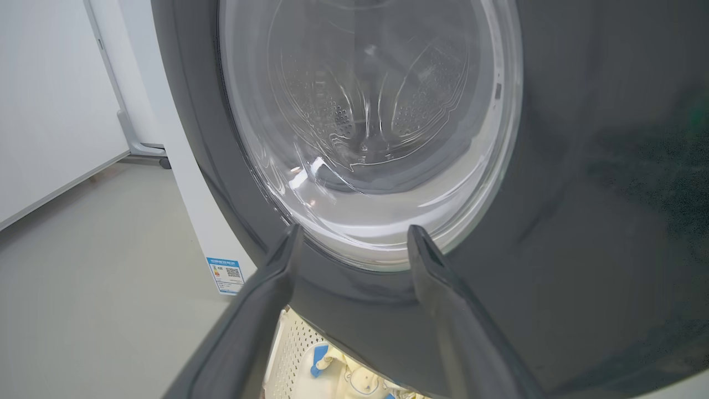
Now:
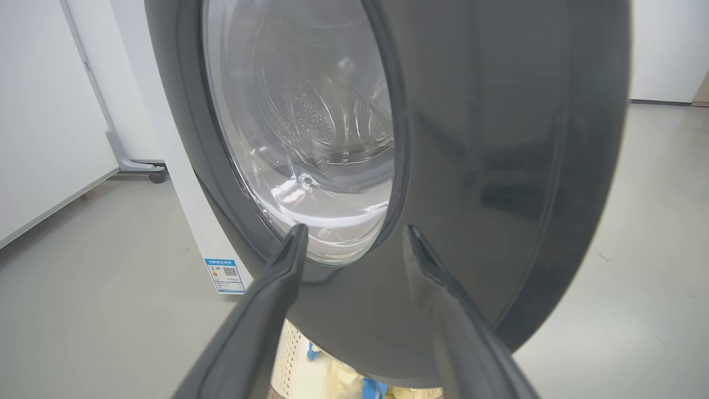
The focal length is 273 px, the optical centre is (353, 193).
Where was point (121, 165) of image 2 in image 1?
[131, 148]
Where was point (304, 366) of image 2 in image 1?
[307, 383]
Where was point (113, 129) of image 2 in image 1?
[125, 111]
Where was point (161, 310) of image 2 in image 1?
[160, 306]
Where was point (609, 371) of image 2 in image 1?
out of view
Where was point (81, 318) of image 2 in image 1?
[77, 308]
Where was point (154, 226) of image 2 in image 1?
[160, 214]
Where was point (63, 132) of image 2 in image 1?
[73, 111]
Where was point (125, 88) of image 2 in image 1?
[138, 69]
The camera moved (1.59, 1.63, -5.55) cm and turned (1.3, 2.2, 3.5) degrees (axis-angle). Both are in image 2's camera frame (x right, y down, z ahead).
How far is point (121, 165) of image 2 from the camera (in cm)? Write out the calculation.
In image 1: (131, 148)
Lens distortion: too large to triangulate
Depth by eye ≈ 112.5 cm
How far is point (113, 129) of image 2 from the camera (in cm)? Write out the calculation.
In image 1: (125, 111)
Lens distortion: too large to triangulate
Depth by eye ≈ 107.6 cm
